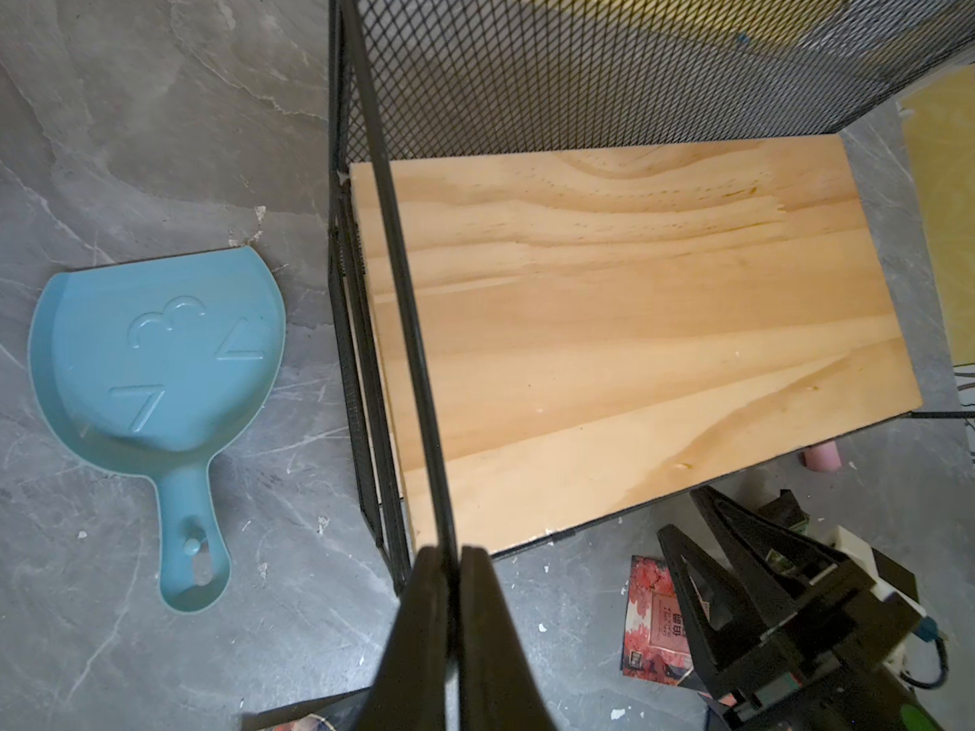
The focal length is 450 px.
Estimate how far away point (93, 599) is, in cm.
26.5
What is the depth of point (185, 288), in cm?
30.0
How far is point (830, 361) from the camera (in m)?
0.224
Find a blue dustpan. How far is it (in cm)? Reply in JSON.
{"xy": [155, 339], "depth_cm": 29.1}
